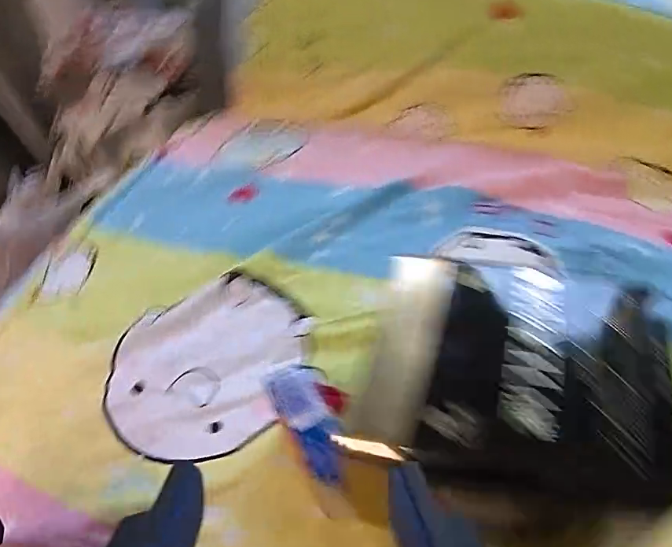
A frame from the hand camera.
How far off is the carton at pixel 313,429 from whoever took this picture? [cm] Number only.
21.8
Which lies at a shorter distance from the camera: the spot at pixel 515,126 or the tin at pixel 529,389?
tin at pixel 529,389
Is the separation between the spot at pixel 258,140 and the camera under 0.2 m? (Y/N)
N
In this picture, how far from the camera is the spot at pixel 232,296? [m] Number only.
0.351
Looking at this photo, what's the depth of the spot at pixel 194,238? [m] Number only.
0.406
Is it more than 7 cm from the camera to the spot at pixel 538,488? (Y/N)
Y
